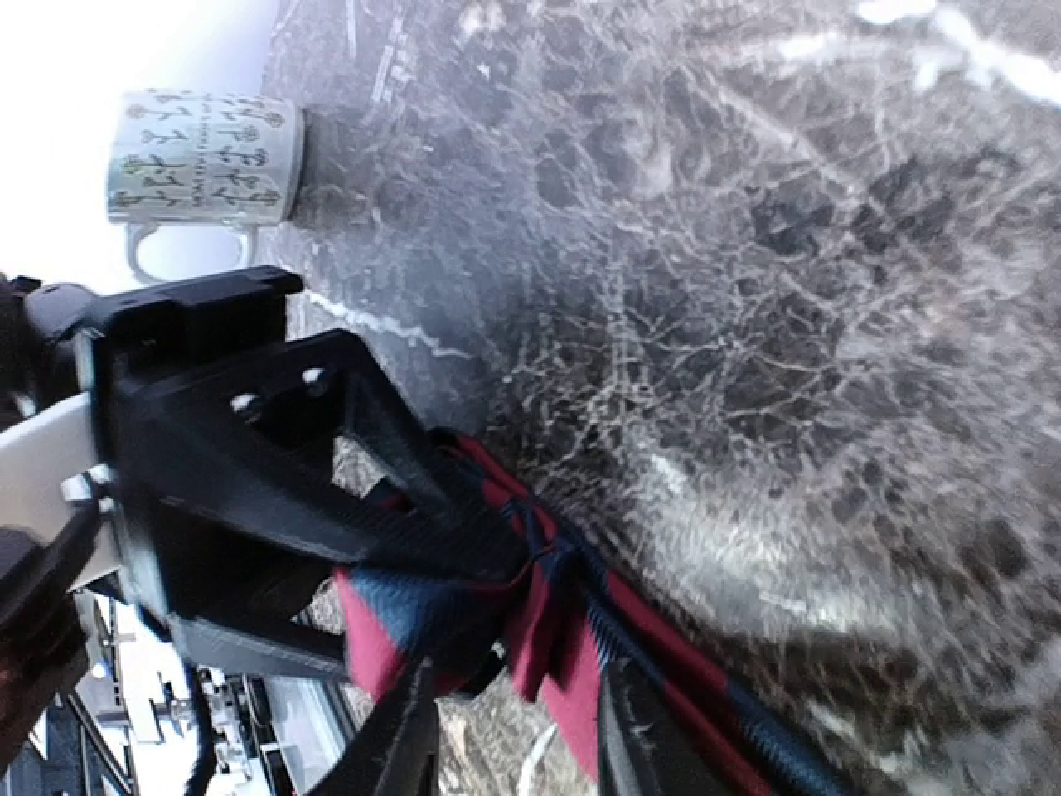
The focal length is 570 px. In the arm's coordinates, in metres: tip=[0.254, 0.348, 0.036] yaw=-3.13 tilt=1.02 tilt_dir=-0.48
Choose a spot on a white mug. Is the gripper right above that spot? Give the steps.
White mug: pixel (196, 158)
Where the gripper would land: (589, 660)
Offset right in the picture ≈ -0.249 m
Offset up in the picture ≈ 0.184 m
Picture right, in the arm's axes = (cos(yaw), sin(yaw)) = (cos(-3.13), sin(-3.13)) = (-1.000, -0.012)
Picture up, in the arm's axes = (-sin(yaw), cos(yaw)) = (0.012, -1.000)
Move = offset right × picture right + offset up × picture up = -0.249 × (-1.000, -0.012) + 0.184 × (0.012, -1.000) = (0.251, -0.181) m
Goal = tip + move = (0.254, 0.348) + (0.251, -0.181) = (0.505, 0.167) m
Distance to move = √(0.251² + (-0.181)²) = 0.309 m
Lined up (within 0.02 m)? 0.309 ≥ 0.02, so no
